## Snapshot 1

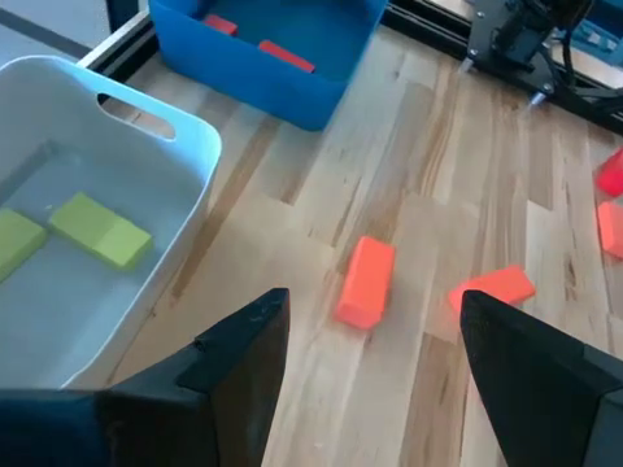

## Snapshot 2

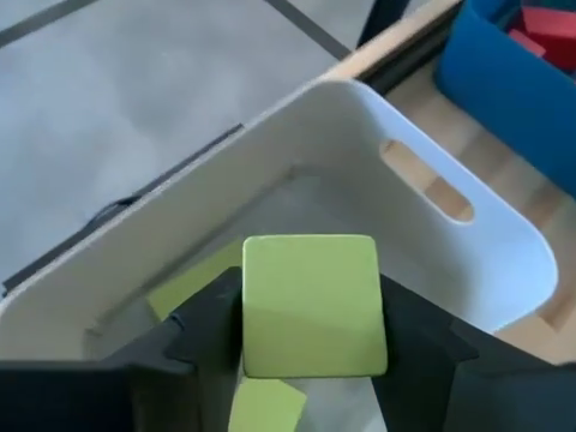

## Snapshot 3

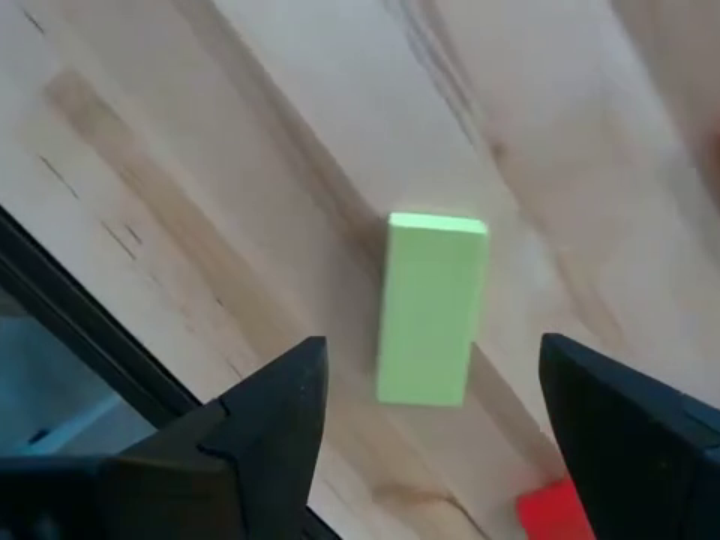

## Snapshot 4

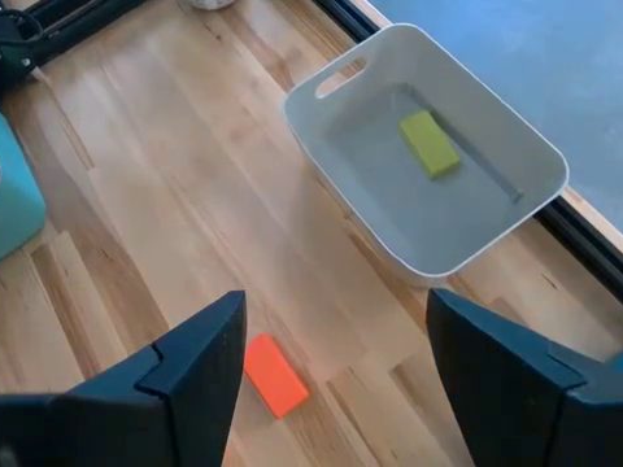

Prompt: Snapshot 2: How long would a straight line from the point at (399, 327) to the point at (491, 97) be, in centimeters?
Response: Approximately 25.2 cm.

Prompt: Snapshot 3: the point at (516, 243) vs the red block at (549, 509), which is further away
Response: Looks like the red block at (549, 509).

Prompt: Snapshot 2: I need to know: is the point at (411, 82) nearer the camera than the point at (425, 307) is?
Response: no

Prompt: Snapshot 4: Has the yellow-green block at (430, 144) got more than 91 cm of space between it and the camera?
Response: no

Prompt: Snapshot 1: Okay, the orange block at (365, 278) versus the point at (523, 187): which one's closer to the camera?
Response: I'd say the orange block at (365, 278).

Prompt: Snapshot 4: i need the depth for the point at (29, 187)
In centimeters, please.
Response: 39.9 cm.

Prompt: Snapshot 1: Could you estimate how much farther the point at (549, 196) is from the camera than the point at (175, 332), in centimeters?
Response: I'd say 16.0 cm.

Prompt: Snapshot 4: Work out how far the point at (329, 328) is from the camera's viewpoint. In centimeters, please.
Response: 36.2 cm.

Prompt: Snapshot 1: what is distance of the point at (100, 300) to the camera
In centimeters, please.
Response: Looks like 28.4 cm.

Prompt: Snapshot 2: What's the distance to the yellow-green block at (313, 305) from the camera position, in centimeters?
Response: I'd estimate 8.4 cm.

